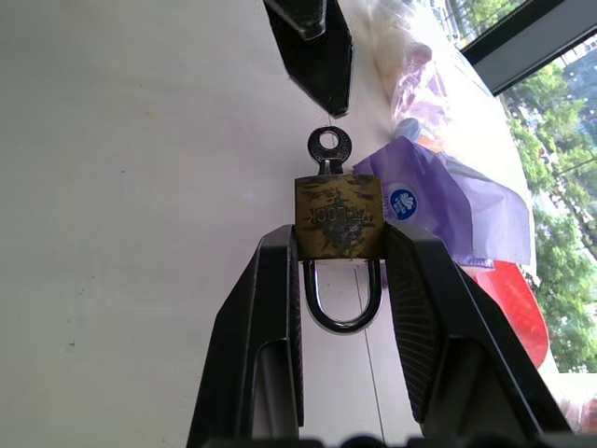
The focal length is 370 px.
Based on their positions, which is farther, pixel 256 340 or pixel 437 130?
pixel 437 130

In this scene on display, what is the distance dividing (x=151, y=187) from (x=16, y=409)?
0.119m

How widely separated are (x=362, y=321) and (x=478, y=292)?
0.114 feet

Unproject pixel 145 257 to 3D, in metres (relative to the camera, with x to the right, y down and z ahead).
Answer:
(-0.079, 0.018, 0.196)

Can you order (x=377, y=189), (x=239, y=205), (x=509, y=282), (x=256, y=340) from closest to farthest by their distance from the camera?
(x=256, y=340) → (x=377, y=189) → (x=239, y=205) → (x=509, y=282)

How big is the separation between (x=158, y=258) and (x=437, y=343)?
169 millimetres

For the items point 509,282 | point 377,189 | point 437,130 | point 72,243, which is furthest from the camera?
point 437,130

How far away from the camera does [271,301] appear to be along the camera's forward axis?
68 mm

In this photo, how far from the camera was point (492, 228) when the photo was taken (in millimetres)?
269

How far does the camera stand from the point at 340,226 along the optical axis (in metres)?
0.099

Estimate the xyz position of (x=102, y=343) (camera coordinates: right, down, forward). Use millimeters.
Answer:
(-87, 55, 166)

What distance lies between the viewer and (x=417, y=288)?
71 mm

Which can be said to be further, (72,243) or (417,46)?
(417,46)

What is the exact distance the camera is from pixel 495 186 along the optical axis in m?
0.271

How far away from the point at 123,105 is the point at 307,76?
132 millimetres

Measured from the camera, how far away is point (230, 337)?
0.209 ft

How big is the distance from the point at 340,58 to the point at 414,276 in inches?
3.62

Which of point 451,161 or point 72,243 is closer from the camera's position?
point 72,243

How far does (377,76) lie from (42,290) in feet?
1.294

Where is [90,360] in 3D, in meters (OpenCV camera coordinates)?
(-0.089, 0.060, 0.161)

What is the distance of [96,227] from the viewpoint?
0.184 m

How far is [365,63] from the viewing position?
1.385ft

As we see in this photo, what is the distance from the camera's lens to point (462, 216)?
268 mm
